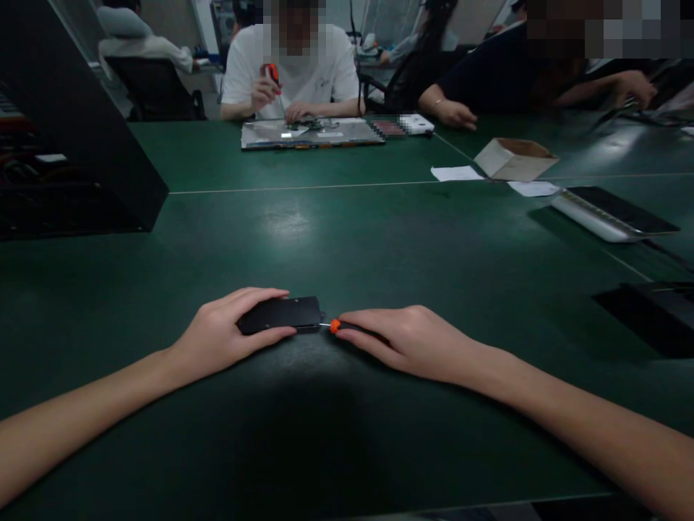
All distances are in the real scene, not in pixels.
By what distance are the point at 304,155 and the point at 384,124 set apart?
429 millimetres

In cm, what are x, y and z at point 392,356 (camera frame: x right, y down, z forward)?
(3.9, 12.1, 23.0)

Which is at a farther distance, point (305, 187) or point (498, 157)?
point (498, 157)

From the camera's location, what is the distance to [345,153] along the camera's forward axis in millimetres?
643

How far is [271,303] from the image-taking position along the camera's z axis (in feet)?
0.80

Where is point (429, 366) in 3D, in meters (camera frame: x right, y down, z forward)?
(0.070, 0.126, 0.227)

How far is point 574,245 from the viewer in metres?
0.49

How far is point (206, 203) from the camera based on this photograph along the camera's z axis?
0.42 meters

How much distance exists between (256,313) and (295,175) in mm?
457

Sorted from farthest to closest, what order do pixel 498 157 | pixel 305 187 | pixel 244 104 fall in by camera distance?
pixel 244 104
pixel 498 157
pixel 305 187

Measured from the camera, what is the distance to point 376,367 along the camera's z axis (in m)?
0.26

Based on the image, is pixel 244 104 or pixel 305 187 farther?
pixel 244 104

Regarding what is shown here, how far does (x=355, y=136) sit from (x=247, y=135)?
13.33 inches

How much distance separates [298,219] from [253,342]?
0.997 feet

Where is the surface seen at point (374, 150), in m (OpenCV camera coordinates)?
(0.069, -0.411, 0.678)

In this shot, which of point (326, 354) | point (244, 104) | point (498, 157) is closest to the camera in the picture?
point (326, 354)

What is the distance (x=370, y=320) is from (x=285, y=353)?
0.366 ft

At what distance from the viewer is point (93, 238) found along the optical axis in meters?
0.31

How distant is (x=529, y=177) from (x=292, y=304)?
0.71 metres

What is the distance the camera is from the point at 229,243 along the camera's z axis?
0.36 m

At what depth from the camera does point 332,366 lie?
0.25m

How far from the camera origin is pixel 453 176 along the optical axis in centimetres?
62.8
